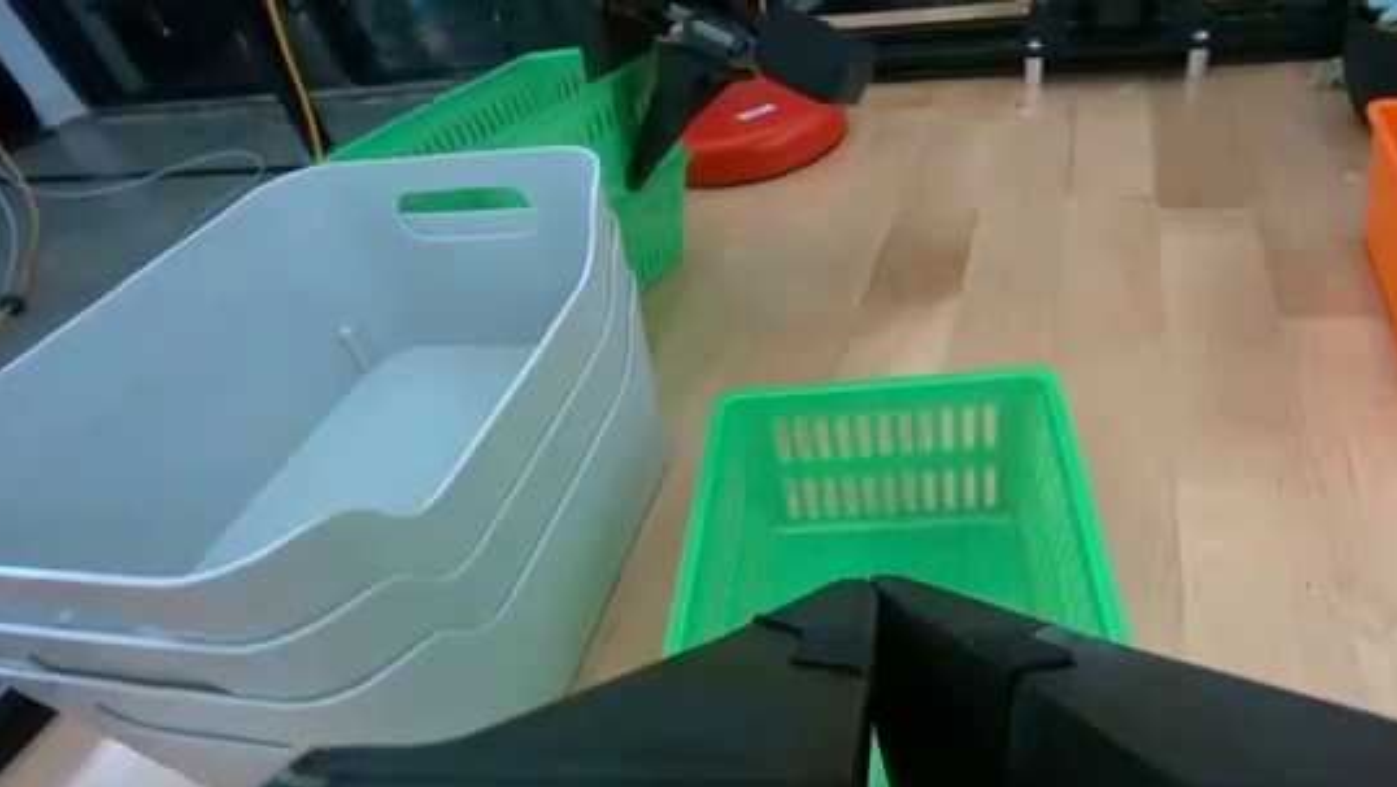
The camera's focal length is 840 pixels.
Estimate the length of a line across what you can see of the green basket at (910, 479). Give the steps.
Physical size ≈ 11.7 cm
Edge pixels: (693, 516), (1090, 505)
Size in the image = √((1090 − 693)² + (516 − 505)²) = 397 px
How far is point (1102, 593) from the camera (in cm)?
22.2
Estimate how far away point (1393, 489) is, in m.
0.30
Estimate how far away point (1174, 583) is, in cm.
28.2
